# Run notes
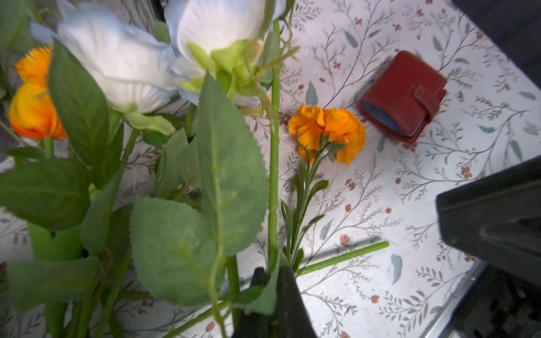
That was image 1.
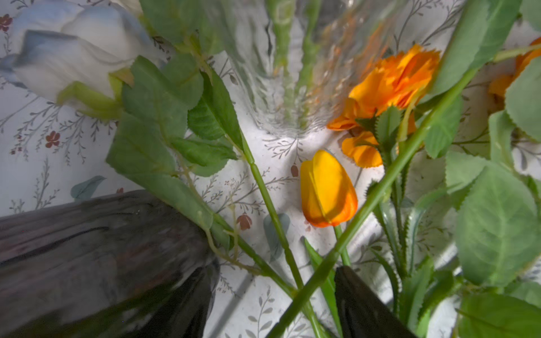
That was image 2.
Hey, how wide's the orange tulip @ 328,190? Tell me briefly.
Looks like 32 millimetres.

